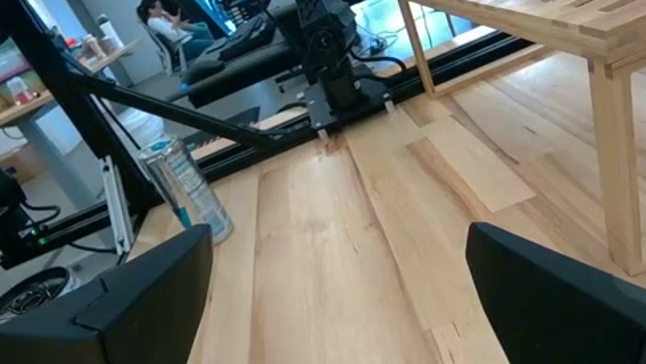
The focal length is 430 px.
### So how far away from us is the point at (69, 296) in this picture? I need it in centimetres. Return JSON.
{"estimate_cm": 6.6}

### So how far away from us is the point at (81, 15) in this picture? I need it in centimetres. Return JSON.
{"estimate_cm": 459.5}

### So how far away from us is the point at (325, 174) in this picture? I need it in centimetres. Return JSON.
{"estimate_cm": 55.1}

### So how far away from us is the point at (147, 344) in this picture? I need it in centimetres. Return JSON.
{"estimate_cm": 7.2}

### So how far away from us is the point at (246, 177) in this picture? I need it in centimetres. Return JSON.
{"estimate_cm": 63.8}

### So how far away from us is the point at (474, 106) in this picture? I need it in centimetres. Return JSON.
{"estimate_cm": 54.7}

